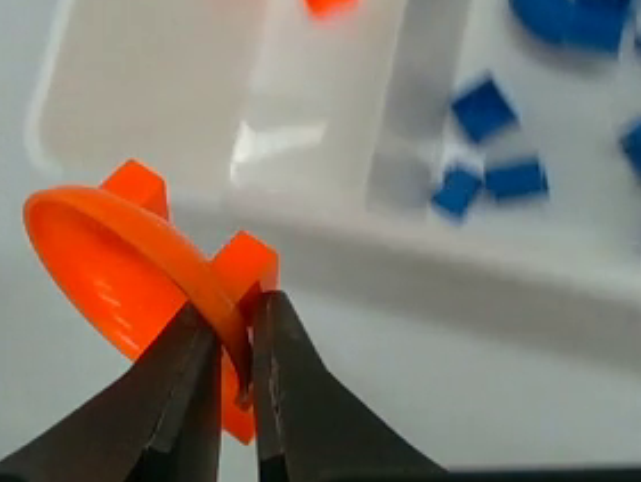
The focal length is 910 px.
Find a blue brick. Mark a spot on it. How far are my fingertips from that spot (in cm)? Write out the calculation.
Where the fingertips would meet: at (239, 313), depth ≈ 14.9 cm
Blue brick: at (518, 179), depth ≈ 26.1 cm
Forward = object depth − fingertip depth = 26.1 − 14.9 = 11.2 cm
Right of the fingertips ≈ 7.7 cm
Down from the fingertips ≈ -2.4 cm
Total distance = √(forward² + right² + down²) = √(11.2² + 7.7² + (-2.4)²) = 13.8 cm
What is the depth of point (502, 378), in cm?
26.9
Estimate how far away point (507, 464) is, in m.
0.263
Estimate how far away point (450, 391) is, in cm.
27.4
